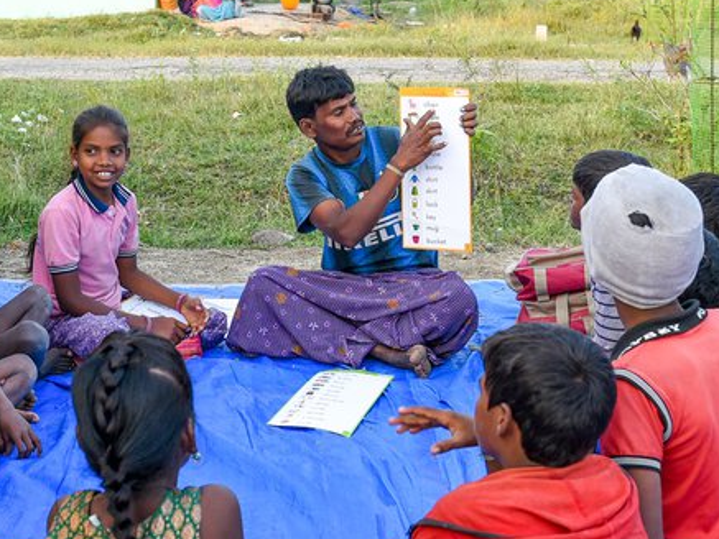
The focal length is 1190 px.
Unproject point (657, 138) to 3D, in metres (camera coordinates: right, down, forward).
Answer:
(2.04, -0.89, 8.34)

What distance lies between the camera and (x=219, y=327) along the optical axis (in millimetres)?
4742

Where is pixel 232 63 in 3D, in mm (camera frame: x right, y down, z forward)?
(-1369, -2225, 12836)

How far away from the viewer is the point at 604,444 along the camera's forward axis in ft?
7.43

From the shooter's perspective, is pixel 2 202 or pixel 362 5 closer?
pixel 2 202

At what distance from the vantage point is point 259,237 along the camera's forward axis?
276 inches

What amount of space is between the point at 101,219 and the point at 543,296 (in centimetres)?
167

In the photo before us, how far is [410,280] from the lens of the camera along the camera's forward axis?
4566mm

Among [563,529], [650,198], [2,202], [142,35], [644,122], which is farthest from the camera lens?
[142,35]

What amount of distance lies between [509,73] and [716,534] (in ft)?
30.1

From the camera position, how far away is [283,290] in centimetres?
458

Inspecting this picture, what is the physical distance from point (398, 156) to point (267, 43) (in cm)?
1089

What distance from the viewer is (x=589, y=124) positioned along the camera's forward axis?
855 cm

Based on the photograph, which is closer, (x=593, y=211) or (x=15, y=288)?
(x=593, y=211)

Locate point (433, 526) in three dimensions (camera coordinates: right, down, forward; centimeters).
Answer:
(12, 43, 200)

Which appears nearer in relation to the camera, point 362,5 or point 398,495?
point 398,495

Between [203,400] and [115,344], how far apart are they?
2235 mm

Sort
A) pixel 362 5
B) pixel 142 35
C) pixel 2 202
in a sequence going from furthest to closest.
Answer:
pixel 362 5 > pixel 142 35 > pixel 2 202

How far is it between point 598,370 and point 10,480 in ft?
6.86

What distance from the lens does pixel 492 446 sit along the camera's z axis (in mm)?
2098

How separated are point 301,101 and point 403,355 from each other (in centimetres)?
102

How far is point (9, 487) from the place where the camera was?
11.3 feet

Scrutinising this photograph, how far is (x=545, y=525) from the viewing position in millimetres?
1957
